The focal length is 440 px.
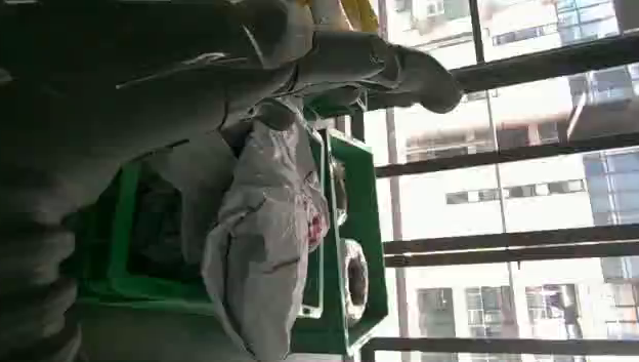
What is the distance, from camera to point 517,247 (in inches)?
90.02

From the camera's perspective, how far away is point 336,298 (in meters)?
0.640

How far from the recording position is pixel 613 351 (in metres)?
1.938

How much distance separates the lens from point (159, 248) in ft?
1.177

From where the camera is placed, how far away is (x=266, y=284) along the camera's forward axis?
0.316 meters
